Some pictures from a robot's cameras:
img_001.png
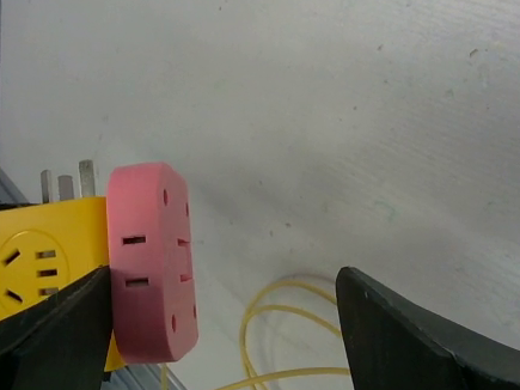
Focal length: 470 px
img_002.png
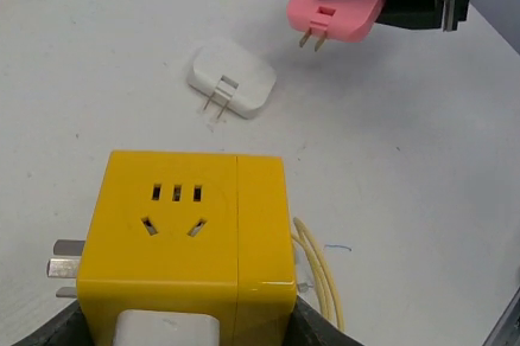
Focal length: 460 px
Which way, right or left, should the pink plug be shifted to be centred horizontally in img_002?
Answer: Left.
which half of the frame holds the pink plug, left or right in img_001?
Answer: Left.
